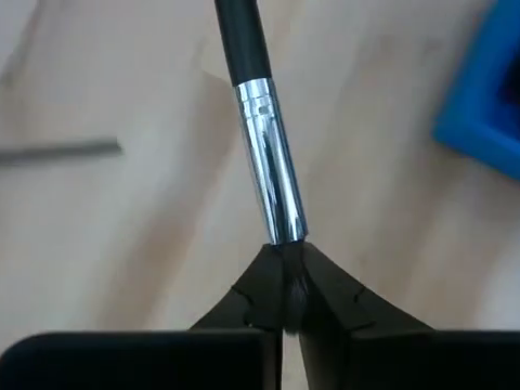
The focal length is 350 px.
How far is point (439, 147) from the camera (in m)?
0.204
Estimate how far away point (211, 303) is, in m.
0.195
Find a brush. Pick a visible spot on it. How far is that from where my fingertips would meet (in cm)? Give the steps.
Where the fingertips would meet: pixel (290, 259), depth ≈ 11.0 cm
Brush: pixel (261, 163), depth ≈ 9.5 cm
Ahead = object depth - fingertip depth = 9.5 - 11.0 = -1.5 cm
Right of the fingertips ≈ -0.9 cm
Down from the fingertips ≈ -2.9 cm
Distance = sqrt(ahead^2 + right^2 + down^2) = sqrt((-1.5)^2 + (-0.9)^2 + (-2.9)^2) = 3.4 cm
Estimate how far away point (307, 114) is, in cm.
19.9
